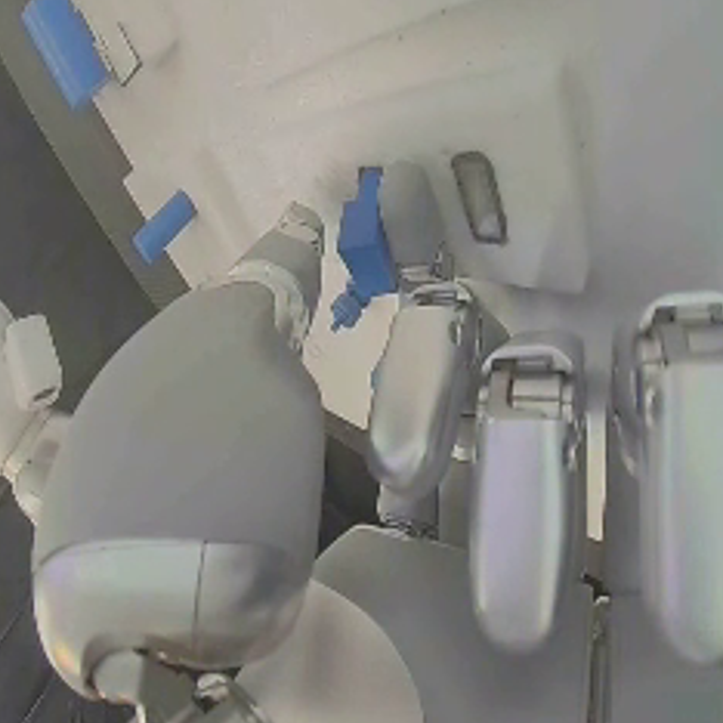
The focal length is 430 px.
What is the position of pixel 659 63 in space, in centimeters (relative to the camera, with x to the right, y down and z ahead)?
(6.2, -4.7, 6.3)

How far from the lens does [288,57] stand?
0.384ft

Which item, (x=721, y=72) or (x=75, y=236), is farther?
(x=75, y=236)

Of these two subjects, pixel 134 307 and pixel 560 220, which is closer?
pixel 560 220

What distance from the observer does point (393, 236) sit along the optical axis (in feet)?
0.389

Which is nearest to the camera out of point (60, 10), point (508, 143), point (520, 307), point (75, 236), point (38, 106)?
point (508, 143)

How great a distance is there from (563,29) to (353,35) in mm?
54

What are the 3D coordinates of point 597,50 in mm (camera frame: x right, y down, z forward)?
(51, -52, 69)

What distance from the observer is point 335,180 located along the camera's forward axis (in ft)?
0.489

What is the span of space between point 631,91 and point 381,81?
0.229 ft

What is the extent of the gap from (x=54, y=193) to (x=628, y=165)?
117.0cm

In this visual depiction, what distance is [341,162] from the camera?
141mm

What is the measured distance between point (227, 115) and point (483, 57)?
126mm

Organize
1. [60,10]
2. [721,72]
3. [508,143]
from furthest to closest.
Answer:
[60,10] > [508,143] > [721,72]

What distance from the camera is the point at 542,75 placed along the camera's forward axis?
7.8 centimetres

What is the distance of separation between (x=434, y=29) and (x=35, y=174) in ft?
3.753

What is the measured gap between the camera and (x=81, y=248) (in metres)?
0.915

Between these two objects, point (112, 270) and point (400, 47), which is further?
point (112, 270)

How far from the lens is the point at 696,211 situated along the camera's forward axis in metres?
0.076

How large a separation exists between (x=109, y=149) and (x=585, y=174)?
0.414 metres

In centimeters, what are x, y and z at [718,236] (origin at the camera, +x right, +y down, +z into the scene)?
(8.5, -2.1, 7.6)

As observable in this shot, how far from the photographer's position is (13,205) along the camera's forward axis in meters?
0.797

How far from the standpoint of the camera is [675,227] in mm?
82
